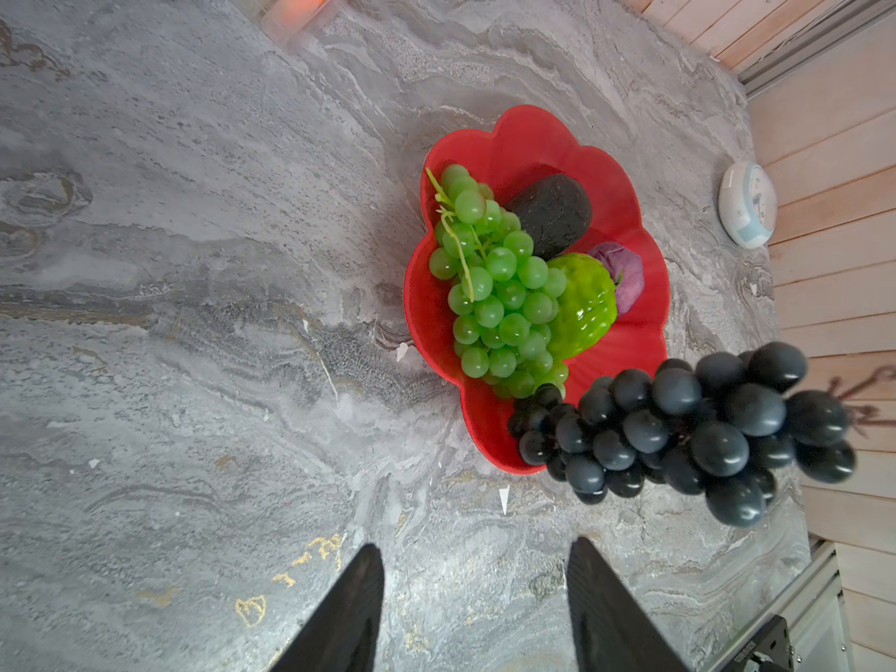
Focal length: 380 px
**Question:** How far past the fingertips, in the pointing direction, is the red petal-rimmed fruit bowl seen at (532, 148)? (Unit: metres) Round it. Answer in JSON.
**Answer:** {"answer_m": 0.25}

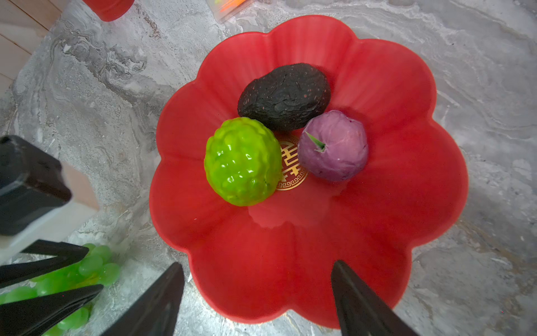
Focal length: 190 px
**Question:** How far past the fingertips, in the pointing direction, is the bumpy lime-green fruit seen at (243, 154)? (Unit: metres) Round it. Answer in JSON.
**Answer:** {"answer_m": 0.07}

